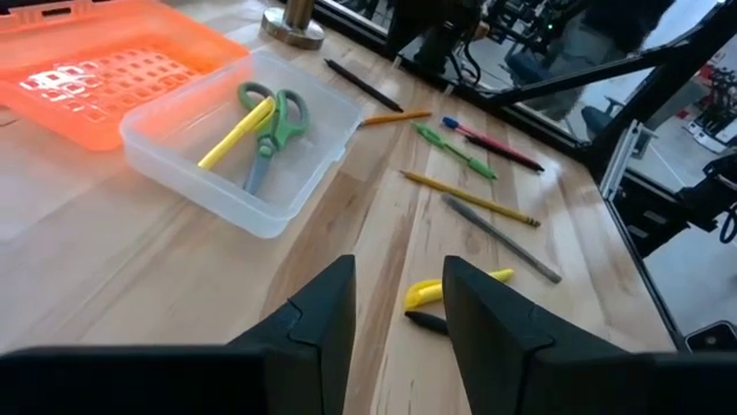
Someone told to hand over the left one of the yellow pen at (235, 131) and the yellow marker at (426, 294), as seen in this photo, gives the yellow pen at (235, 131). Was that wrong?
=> no
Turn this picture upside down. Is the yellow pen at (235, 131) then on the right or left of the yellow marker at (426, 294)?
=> right
